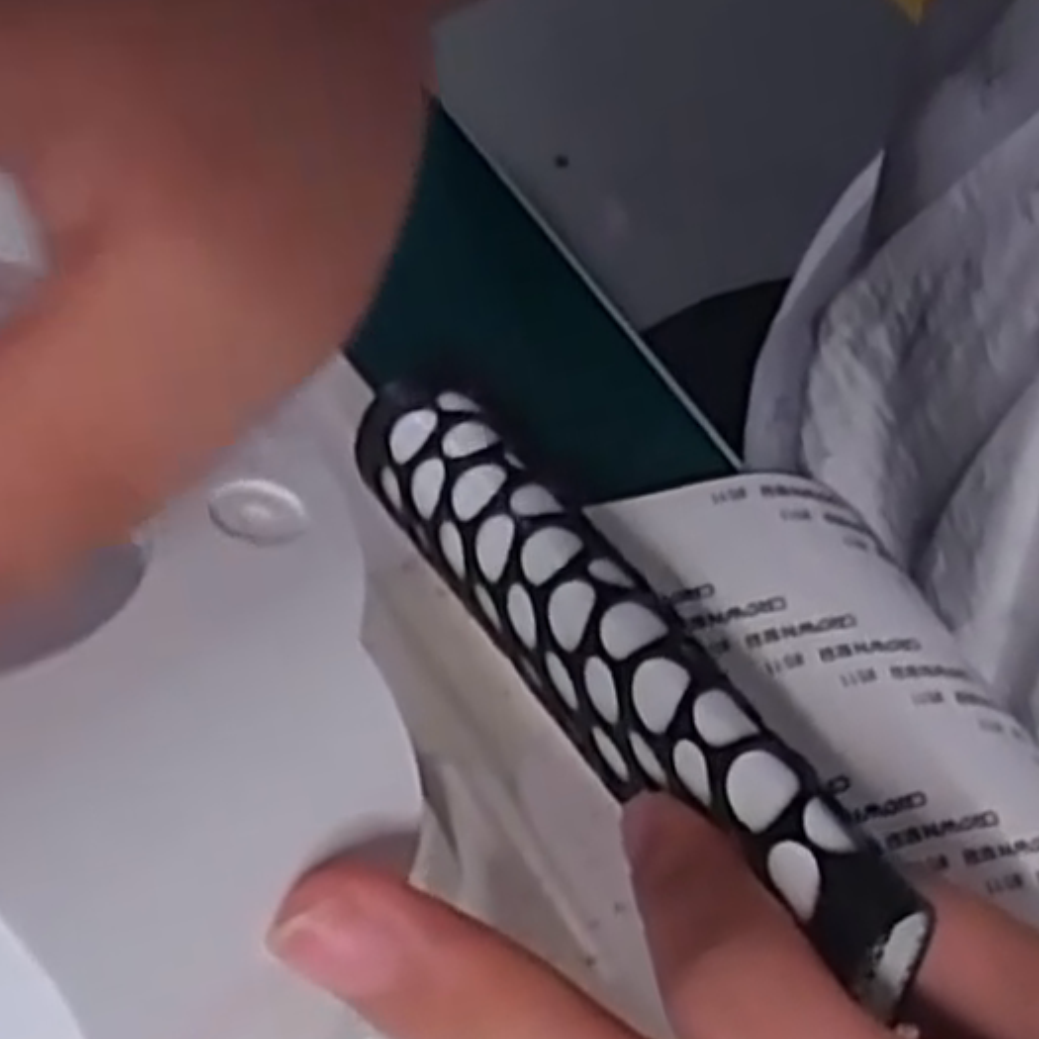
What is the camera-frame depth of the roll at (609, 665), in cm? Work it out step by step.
Edge pixels: (379, 390), (907, 1004)
Actual size across the line of sight ≈ 11.6 cm
Size in pixels = √((907 - 379)² + (1004 - 390)²) = 810 px
Focal length ≈ 1410 px
Depth = focal length × actual size / size in pixels = 1410 × 11.6 / 810 = 20.2 cm
